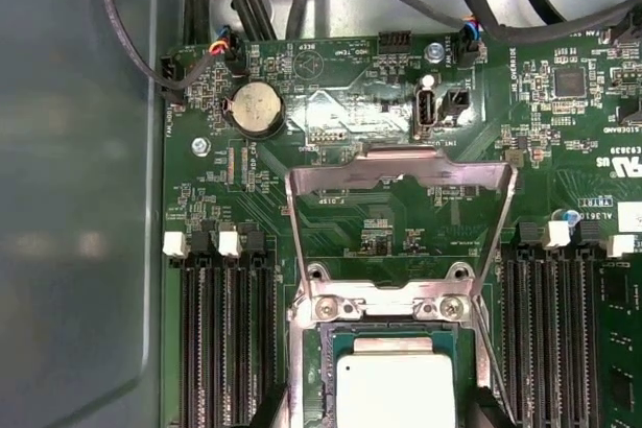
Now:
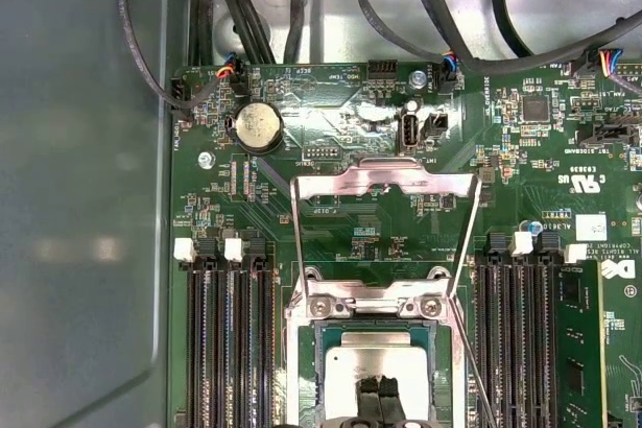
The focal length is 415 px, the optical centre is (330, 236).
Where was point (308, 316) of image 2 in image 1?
[313, 318]
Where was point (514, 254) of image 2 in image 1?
[547, 247]
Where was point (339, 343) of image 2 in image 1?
[351, 351]
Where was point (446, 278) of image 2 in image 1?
[468, 275]
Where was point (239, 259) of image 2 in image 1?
[235, 254]
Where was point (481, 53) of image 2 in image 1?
[506, 22]
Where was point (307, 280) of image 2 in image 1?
[311, 277]
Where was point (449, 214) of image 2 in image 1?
[471, 203]
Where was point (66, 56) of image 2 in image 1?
[26, 20]
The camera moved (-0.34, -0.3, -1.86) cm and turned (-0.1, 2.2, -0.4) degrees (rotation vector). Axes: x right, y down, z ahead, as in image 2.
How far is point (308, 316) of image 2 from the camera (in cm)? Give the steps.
Same point in image 1: (313, 318)
Lens distortion: small
Corrected for the turn = (313, 318) rotated by (0.1, -2.2, 0.4) degrees = (296, 317)
Shift in x = 296 - 308 = -12 px
Pixels from centre = 296 - 330 = -34 px
Depth = (focal length * move right - pixels from centre * move ahead) / shift = (415 * (-0.34) - (-34) * (-1.86)) / (-12) = (-141.1 - 63.24) / (-12) = -204.34 / (-12) = 17.0 cm
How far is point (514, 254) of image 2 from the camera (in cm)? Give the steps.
Same point in image 1: (547, 247)
Lens distortion: small
Corrected for the turn = (547, 247) rotated by (0.1, -2.2, 0.4) degrees = (527, 248)
Shift in x = 527 - 514 = 13 px
Pixels from centre = 527 - 330 = 197 px
Depth = (focal length * move right - pixels from centre * move ahead) / shift = (415 * (-0.34) - 197 * (-1.86)) / 13 = (-141.1 - (-366.42)) / 13 = 225.32 / 13 = 17.3 cm
